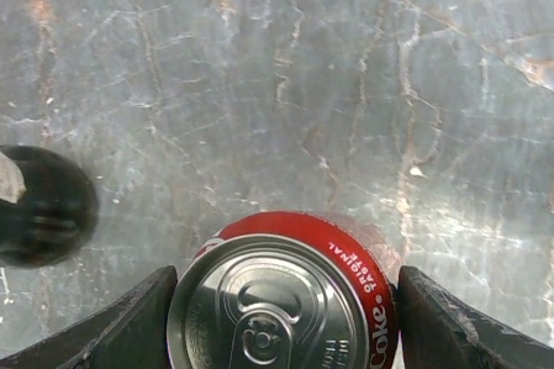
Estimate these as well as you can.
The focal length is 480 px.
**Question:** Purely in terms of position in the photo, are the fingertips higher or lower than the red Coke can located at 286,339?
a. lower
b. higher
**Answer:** b

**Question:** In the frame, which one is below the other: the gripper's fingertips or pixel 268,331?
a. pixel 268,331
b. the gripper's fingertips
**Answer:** a

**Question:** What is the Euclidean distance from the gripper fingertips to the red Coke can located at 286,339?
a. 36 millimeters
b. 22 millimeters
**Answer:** a

